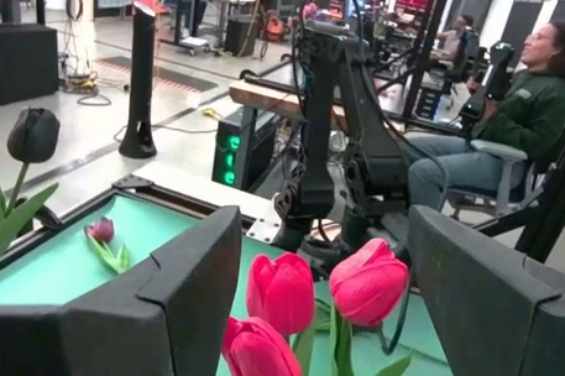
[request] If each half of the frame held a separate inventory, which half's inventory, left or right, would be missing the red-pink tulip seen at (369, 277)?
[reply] left
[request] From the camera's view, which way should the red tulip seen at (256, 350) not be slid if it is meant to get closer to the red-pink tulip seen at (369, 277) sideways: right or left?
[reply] left
